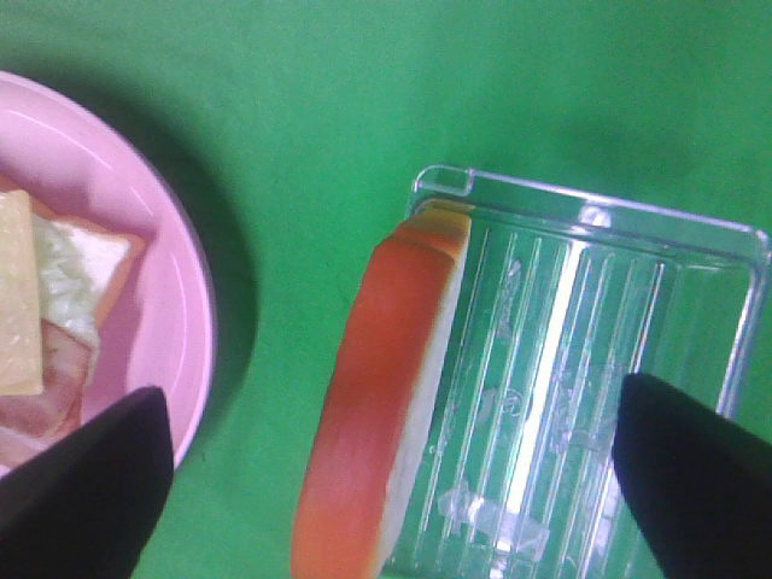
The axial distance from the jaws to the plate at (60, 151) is one hundred sixty-three millimetres.
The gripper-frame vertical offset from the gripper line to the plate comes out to twenty-six millimetres up.
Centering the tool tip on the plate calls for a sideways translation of one hundred thirty-six millimetres to the left.
